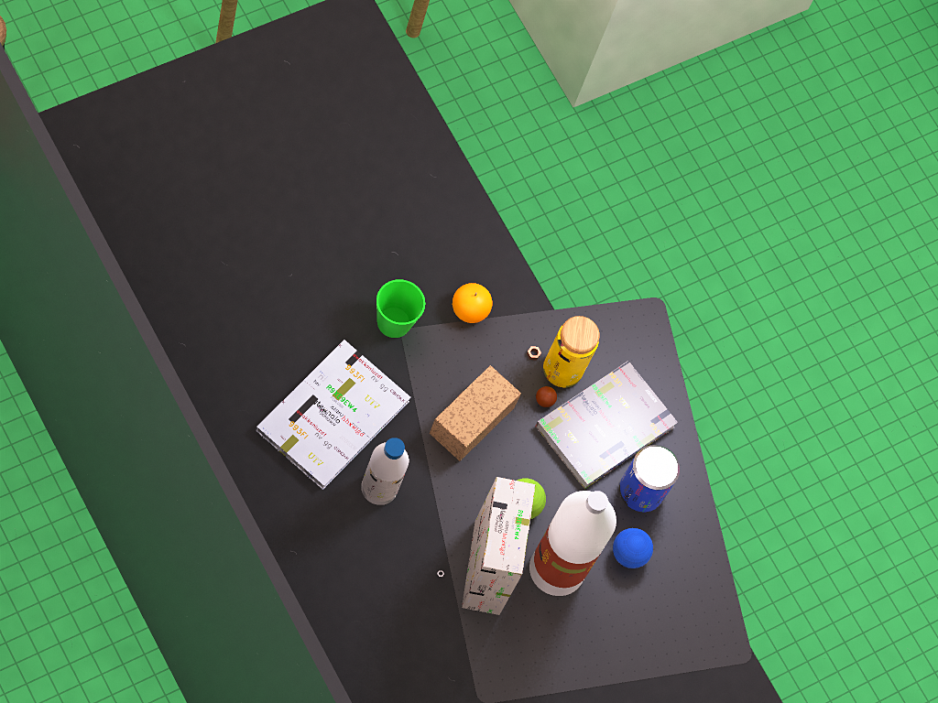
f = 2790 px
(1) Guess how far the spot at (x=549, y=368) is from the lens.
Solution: 4.41 m
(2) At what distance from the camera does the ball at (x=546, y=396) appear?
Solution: 4.40 m
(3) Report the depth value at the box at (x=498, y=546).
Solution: 4.11 m
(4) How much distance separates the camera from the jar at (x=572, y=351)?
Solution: 4.32 m
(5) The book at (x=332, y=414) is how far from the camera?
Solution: 4.35 m
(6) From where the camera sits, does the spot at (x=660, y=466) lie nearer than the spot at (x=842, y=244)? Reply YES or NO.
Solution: YES
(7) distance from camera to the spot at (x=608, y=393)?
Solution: 4.43 m
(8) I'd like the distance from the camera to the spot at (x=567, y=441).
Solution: 4.39 m
